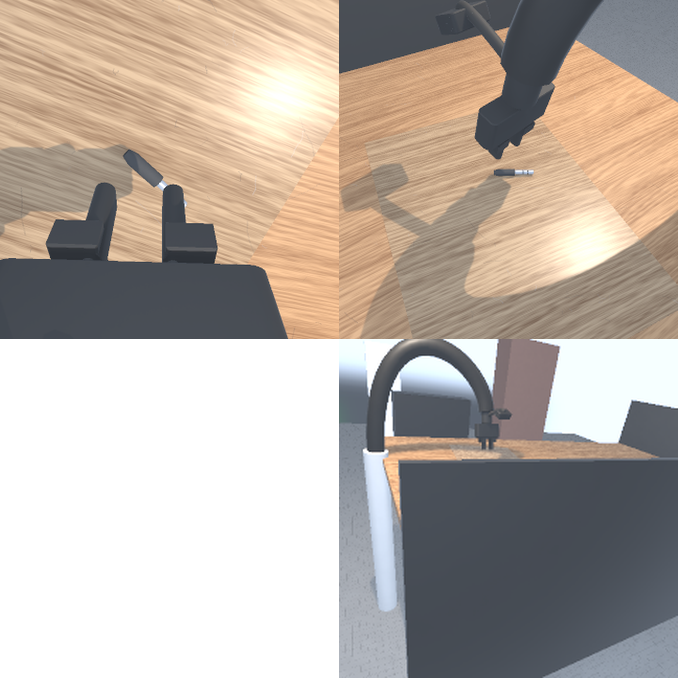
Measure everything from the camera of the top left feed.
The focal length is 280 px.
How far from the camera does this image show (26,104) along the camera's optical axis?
0.198m

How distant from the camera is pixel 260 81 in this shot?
0.659 ft

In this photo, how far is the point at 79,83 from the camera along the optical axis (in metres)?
0.195

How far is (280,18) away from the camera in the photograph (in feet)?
0.615

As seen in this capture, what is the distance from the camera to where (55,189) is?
8.76 inches

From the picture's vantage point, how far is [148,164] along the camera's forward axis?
0.211 m

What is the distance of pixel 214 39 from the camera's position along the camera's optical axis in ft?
0.622

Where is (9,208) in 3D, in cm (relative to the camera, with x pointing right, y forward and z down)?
(-13.1, 22.7, 3.2)

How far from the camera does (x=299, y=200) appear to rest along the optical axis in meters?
0.237

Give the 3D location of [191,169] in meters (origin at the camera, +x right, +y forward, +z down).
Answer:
(0.017, 0.222, 0.000)

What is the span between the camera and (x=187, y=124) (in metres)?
0.209

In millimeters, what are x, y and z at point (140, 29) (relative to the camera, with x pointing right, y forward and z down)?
(-20, 185, -92)
